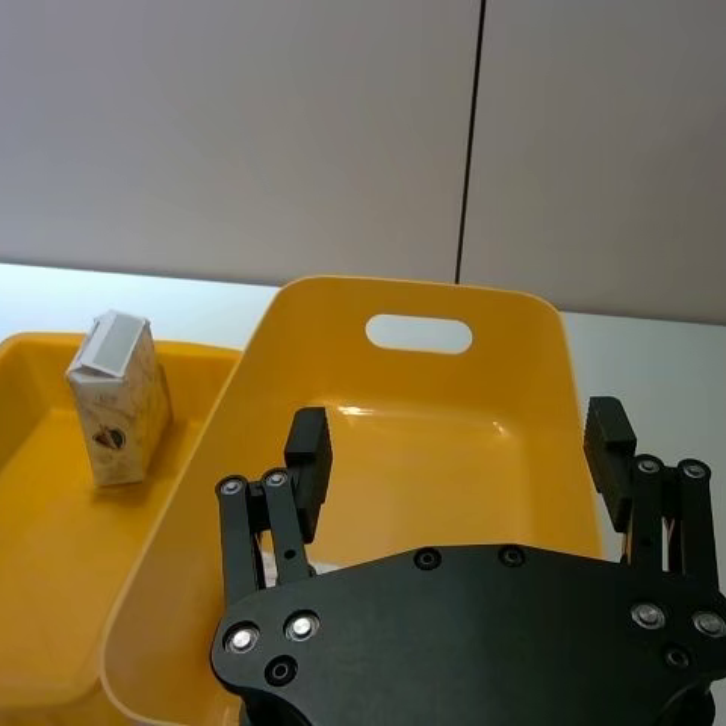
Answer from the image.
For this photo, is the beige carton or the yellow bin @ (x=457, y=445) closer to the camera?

The beige carton

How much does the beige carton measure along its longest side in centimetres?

Approximately 11.3 cm

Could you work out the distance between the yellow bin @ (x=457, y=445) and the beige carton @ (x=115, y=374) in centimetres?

Approximately 23.9 cm

